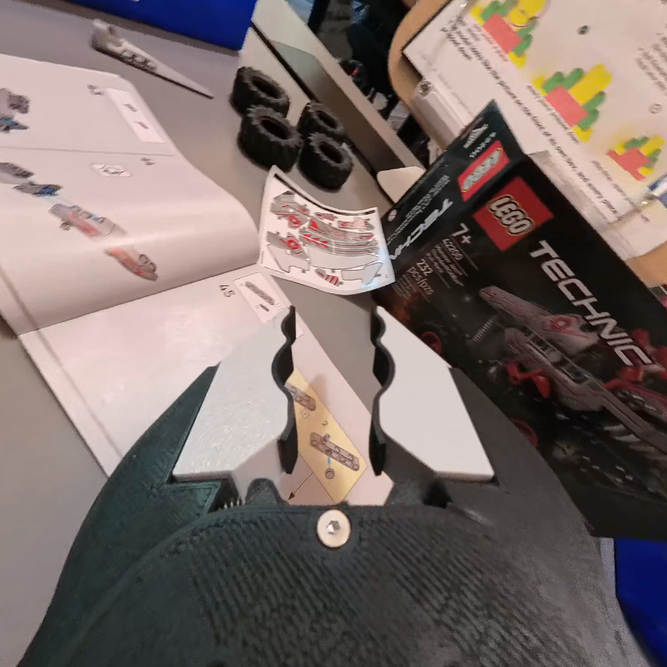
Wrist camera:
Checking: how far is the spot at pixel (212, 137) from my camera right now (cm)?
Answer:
24.3
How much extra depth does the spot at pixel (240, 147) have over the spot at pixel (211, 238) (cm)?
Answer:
8.7
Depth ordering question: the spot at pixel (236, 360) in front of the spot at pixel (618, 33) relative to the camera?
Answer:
yes
